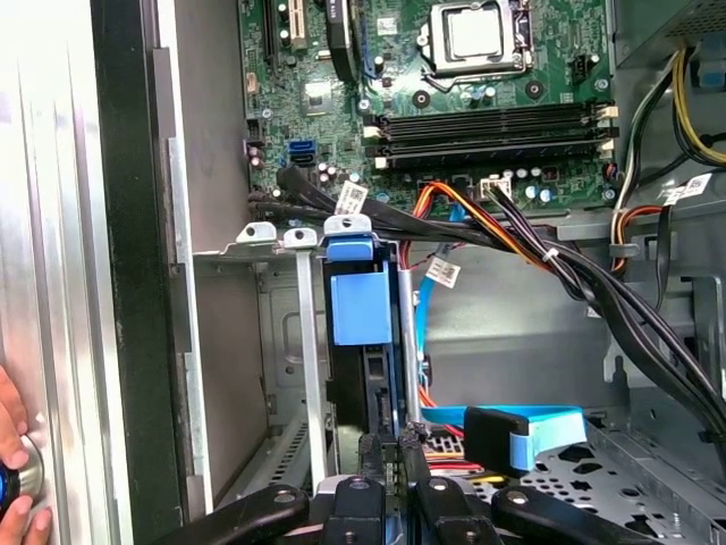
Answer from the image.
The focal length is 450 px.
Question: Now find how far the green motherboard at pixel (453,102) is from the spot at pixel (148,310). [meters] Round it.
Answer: 0.24 meters

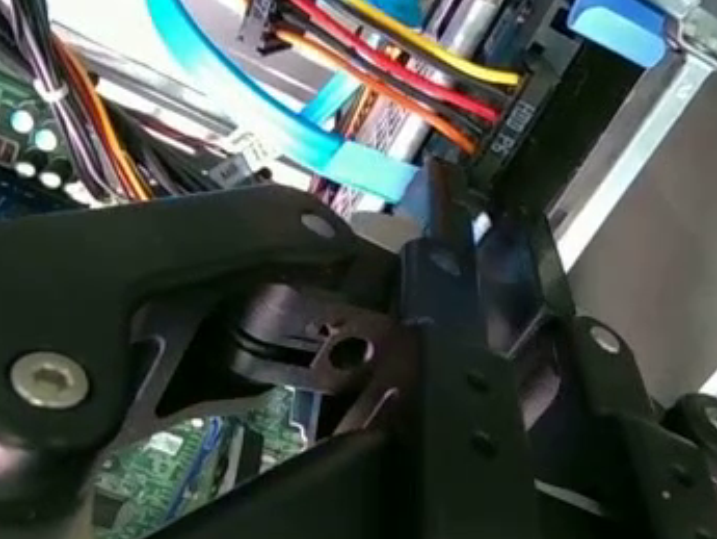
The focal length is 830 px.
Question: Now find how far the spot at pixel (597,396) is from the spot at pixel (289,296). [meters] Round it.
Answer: 0.04 meters

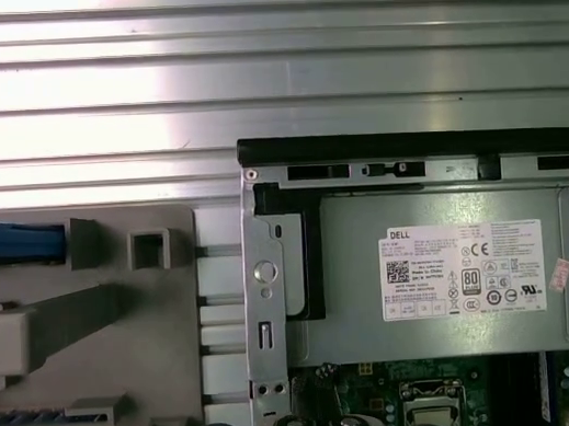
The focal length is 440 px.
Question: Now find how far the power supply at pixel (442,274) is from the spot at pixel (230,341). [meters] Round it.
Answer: 0.20 meters

